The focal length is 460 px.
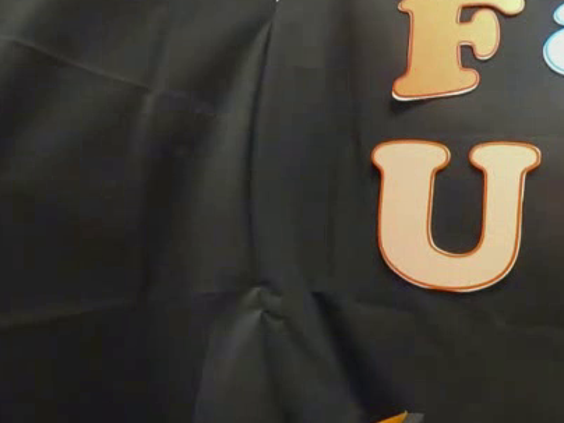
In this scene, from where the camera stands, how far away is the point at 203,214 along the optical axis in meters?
0.793

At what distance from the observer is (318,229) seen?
35.59 inches

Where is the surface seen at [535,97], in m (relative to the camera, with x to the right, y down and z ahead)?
(0.456, -0.255, 0.715)

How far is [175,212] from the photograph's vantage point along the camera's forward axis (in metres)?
0.746

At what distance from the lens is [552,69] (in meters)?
0.707

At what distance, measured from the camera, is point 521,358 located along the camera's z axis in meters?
0.639

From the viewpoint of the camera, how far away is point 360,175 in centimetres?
89.0

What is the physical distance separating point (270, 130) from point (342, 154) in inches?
6.54

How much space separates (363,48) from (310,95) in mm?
175

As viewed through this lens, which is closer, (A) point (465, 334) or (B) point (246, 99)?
(A) point (465, 334)

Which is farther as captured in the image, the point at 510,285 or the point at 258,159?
the point at 258,159

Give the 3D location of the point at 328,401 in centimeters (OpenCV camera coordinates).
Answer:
(5.6, 41.0, 80.9)

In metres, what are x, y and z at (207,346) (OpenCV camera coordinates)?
(-0.148, 0.245, 0.733)

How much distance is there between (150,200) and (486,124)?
622 mm

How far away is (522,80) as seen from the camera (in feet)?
2.416

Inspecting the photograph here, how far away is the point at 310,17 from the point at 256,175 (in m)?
0.474

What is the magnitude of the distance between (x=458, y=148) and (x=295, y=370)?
22.49 inches

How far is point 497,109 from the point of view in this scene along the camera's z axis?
75.3 centimetres

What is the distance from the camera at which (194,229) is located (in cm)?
77.2

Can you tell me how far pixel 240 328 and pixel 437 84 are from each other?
0.654 m
